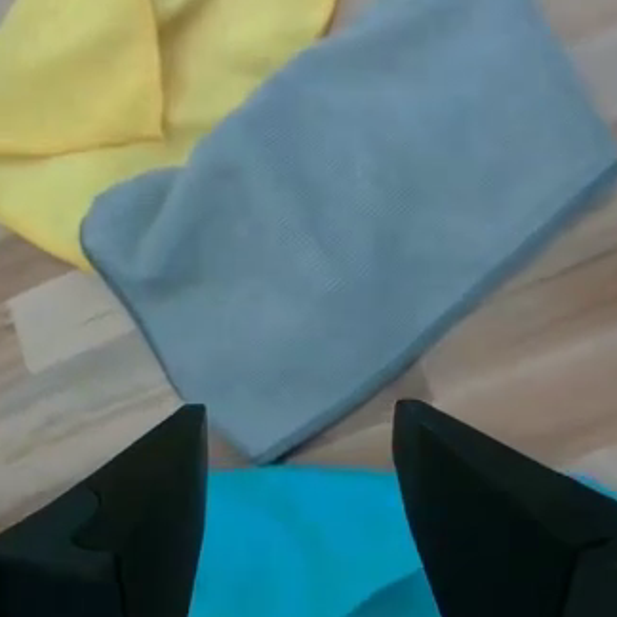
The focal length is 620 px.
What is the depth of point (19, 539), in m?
0.061
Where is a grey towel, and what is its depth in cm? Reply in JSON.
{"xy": [296, 258], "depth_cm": 26.8}
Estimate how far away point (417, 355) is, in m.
0.284
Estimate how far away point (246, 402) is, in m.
0.279
